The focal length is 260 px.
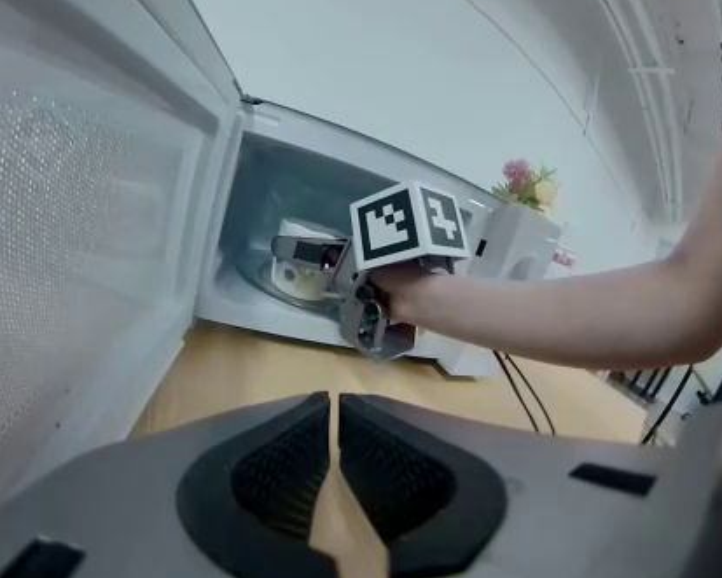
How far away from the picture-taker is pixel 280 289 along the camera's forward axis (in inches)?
12.73

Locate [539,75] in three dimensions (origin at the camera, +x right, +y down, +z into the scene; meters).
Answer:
(1.187, -1.318, 1.221)

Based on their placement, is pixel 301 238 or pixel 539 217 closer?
pixel 301 238

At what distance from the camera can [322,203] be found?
517 mm

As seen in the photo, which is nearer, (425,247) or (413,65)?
(425,247)

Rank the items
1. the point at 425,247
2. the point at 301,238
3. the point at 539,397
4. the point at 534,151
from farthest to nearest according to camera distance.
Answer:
the point at 534,151, the point at 539,397, the point at 301,238, the point at 425,247

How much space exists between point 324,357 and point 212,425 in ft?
0.837

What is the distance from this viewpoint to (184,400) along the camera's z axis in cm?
18.4

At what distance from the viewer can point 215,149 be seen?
0.572ft

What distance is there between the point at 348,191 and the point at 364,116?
61.1 centimetres

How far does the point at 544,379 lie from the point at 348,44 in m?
1.217

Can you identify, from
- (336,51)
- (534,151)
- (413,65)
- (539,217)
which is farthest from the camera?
(534,151)

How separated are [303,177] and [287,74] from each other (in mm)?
592

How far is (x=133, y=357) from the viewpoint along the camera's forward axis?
13.7 centimetres

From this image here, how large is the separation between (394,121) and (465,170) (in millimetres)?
481

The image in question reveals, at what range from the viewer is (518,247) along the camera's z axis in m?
0.313

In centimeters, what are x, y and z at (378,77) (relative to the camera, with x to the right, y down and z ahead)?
(8.8, -83.4, 85.9)

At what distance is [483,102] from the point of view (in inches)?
43.96

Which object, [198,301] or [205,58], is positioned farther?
[198,301]

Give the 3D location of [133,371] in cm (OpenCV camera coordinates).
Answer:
(-14.6, 5.8, 13.5)

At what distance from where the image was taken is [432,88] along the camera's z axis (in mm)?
974

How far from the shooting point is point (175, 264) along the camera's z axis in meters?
0.188

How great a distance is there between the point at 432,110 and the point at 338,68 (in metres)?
0.469
